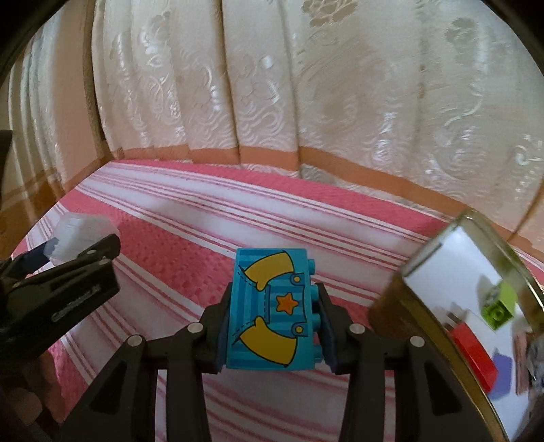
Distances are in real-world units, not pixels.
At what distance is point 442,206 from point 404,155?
102 millimetres

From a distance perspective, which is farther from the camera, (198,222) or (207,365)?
(198,222)

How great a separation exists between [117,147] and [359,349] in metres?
0.575

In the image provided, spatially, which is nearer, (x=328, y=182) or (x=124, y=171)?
(x=328, y=182)

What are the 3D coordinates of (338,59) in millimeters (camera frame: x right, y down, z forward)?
(75, -206, 173)

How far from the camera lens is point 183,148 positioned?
1.065ft

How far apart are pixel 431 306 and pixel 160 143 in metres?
0.467

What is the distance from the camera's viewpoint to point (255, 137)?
0.265 m

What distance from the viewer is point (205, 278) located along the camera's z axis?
166mm

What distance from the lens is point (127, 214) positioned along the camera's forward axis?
23.0cm

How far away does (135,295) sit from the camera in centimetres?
14.7

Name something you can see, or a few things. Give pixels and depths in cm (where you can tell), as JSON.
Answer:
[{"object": "red brick", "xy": [476, 357]}, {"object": "blue toy brick", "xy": [269, 309], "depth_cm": 9.0}, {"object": "gold-rimmed container", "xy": [408, 265], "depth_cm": 11.4}, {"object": "green brick", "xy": [496, 309]}]

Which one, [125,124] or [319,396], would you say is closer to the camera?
[319,396]

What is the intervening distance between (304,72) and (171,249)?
26.9 centimetres

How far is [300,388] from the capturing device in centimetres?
10.5

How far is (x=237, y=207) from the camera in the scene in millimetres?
240

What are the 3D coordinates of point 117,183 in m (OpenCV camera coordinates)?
(-0.287, -0.092, 0.296)

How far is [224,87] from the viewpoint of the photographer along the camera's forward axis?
0.224 metres
